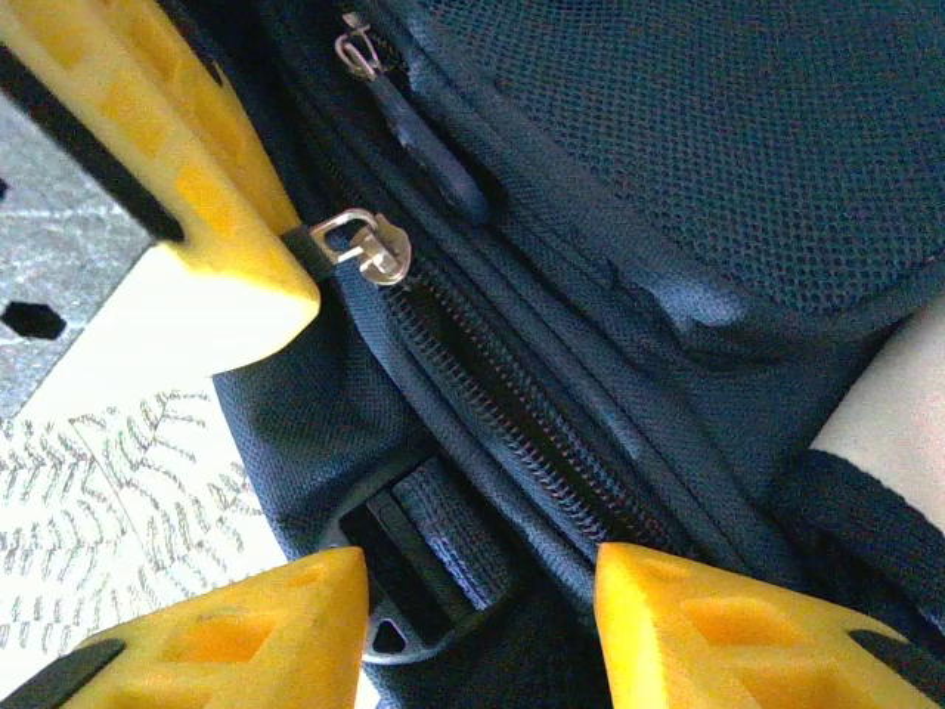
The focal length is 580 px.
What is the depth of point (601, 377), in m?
0.099
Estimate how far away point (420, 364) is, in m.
0.104
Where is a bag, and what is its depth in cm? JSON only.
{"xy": [668, 207], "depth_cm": 9.4}
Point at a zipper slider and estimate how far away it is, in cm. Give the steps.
Location: (356, 50)
Opposite edges: (349, 33), (478, 224)
Size in pixels = √((478 - 349)² + (224 - 33)²) = 230 px
Real size ≈ 4.4 cm
Distance from the camera = focal length × real size / size in pixels = 580 × 4.4 / 230 = 11.1 cm
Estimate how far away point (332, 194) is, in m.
0.114
